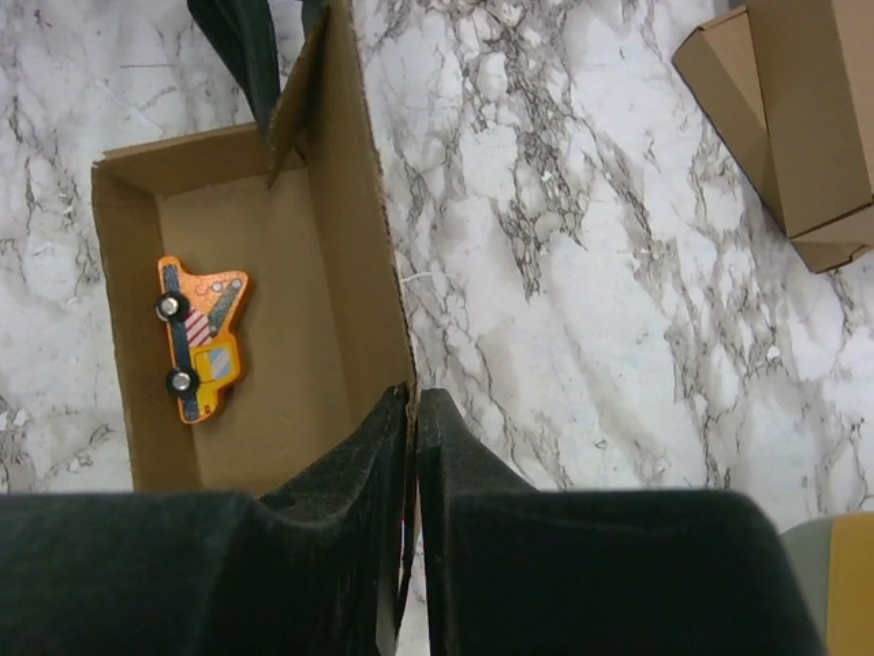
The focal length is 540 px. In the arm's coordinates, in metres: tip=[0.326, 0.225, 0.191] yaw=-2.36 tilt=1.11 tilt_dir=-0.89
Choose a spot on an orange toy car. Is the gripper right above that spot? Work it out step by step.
Orange toy car: pixel (198, 306)
Going straight down, the gripper lands at: (363, 426)
Offset right in the image ≈ -0.089 m
Offset up in the image ≈ 0.059 m
Image right, in the arm's axes = (cos(yaw), sin(yaw)) = (cos(-2.36), sin(-2.36)) = (-0.710, -0.704)
Image up, in the arm's axes = (-sin(yaw), cos(yaw)) = (0.704, -0.710)
Move = offset right × image right + offset up × image up = -0.089 × (-0.710, -0.704) + 0.059 × (0.704, -0.710) = (0.105, 0.021) m
Goal = tip + move = (0.326, 0.225) + (0.105, 0.021) = (0.431, 0.246) m
Distance to move = √(0.105² + 0.021²) = 0.107 m
Lined up (within 0.02 m)? 0.107 ≥ 0.02, so no
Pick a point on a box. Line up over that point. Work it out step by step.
Box: pixel (322, 328)
Going straight down, the gripper lands at: (363, 426)
Offset right in the image ≈ -0.025 m
Offset up in the image ≈ 0.052 m
Image right, in the arm's axes = (cos(yaw), sin(yaw)) = (cos(-2.36), sin(-2.36)) = (-0.710, -0.704)
Image up, in the arm's axes = (-sin(yaw), cos(yaw)) = (0.704, -0.710)
Move = offset right × image right + offset up × image up = -0.025 × (-0.710, -0.704) + 0.052 × (0.704, -0.710) = (0.054, -0.019) m
Goal = tip + move = (0.326, 0.225) + (0.054, -0.019) = (0.380, 0.206) m
Distance to move = √(0.054² + (-0.019)²) = 0.057 m
Already lined up (within 0.02 m)? 0.057 ≥ 0.02, so no
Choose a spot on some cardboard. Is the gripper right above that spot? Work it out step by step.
Cardboard: pixel (814, 51)
Going straight down, the gripper lands at: (363, 426)
Offset right in the image ≈ 0.276 m
Offset up in the image ≈ 0.232 m
Image right, in the arm's axes = (cos(yaw), sin(yaw)) = (cos(-2.36), sin(-2.36)) = (-0.710, -0.704)
Image up, in the arm's axes = (-sin(yaw), cos(yaw)) = (0.704, -0.710)
Move = offset right × image right + offset up × image up = 0.276 × (-0.710, -0.704) + 0.232 × (0.704, -0.710) = (-0.033, -0.359) m
Goal = tip + move = (0.326, 0.225) + (-0.033, -0.359) = (0.293, -0.134) m
Distance to move = √((-0.033)² + (-0.359)²) = 0.361 m
Lined up (within 0.02 m)? 0.361 ≥ 0.02, so no
